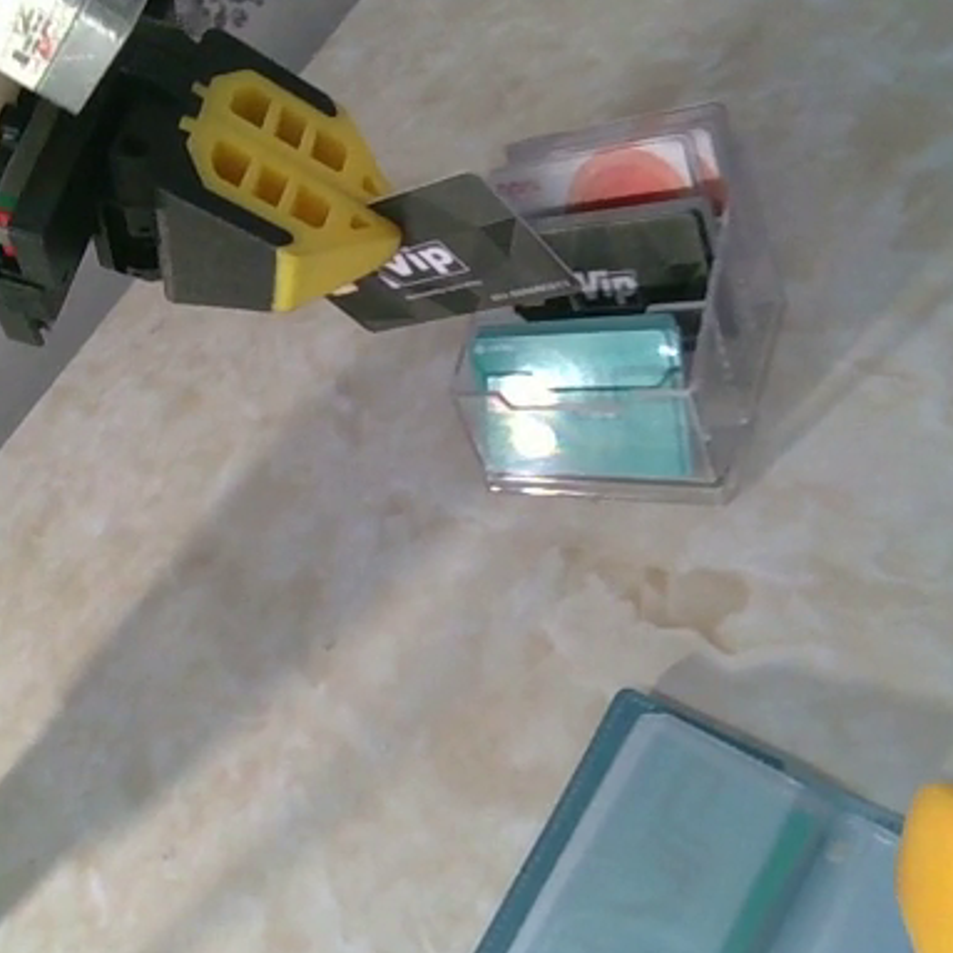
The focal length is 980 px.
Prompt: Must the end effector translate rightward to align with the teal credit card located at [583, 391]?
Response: yes

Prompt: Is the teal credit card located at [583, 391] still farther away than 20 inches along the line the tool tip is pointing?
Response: no

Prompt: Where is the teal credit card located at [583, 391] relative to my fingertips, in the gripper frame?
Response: 2.4 inches right, then 2.4 inches down, then 10.6 inches forward

